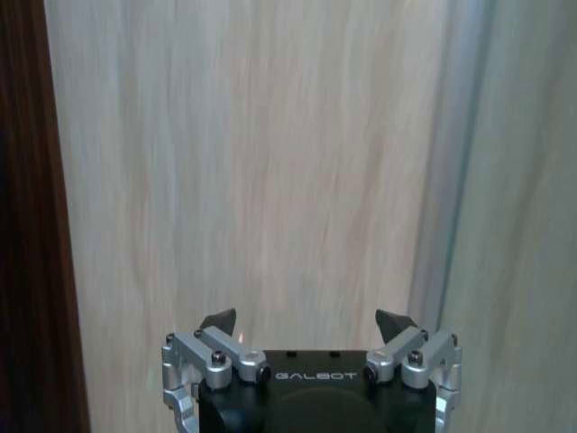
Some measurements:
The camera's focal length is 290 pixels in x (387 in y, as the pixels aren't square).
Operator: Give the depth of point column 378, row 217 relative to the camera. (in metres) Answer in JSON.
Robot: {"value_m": 0.282}
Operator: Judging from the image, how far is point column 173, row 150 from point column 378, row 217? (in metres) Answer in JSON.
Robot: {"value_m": 0.195}
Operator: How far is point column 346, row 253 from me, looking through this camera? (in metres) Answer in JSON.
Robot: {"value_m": 0.288}
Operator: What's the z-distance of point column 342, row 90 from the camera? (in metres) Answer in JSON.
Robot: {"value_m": 0.260}
